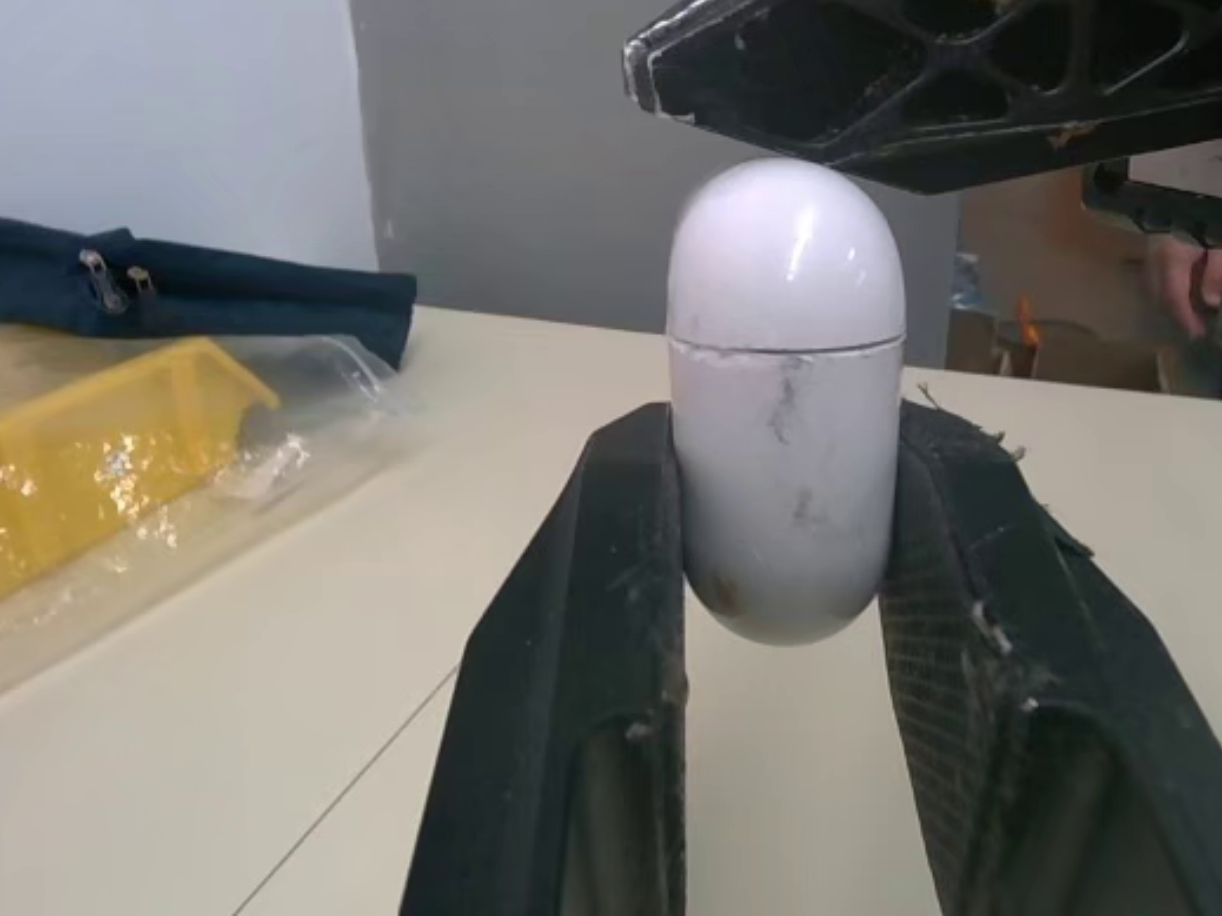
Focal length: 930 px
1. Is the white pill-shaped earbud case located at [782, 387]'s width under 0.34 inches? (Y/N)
N
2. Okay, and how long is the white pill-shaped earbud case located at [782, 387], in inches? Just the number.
1.7
